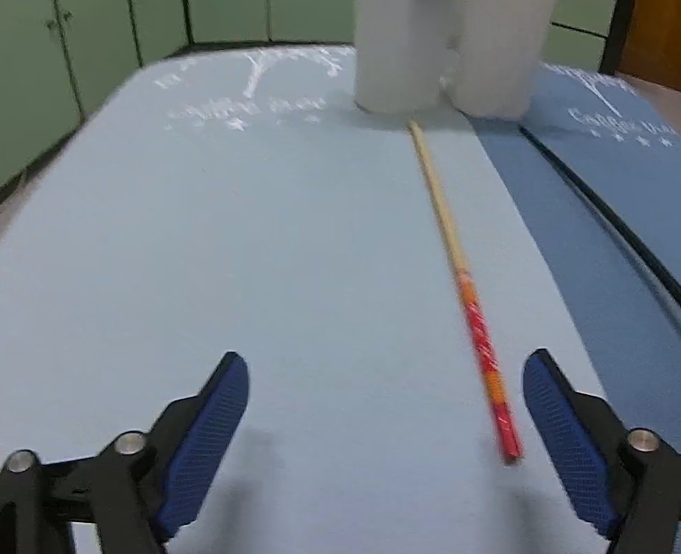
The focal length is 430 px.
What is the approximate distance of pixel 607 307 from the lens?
0.18m

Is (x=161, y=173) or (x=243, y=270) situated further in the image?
(x=161, y=173)

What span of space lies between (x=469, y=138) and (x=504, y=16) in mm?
95

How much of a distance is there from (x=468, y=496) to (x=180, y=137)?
286mm

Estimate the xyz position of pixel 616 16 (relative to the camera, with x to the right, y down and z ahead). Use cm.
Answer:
(117.4, -111.4, 128.7)

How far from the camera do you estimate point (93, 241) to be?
21.3 cm

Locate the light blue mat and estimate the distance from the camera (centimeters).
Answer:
[177, 254], 20.6 centimeters

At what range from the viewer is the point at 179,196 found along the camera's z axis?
23.8 cm

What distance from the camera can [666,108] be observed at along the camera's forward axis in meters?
1.59

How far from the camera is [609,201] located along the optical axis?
232 mm

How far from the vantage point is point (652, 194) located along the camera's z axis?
23.9 centimetres

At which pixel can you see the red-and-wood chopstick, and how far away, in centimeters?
(463, 278), 18.7 centimeters

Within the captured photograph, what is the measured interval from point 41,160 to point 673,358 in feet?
5.67

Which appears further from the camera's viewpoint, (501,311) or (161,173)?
(161,173)

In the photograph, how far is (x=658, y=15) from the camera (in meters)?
1.56

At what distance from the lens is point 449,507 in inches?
4.88

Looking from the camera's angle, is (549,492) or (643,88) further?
(643,88)

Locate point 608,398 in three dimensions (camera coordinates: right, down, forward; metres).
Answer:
(0.108, 0.053, 0.145)

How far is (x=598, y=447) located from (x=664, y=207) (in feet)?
0.81
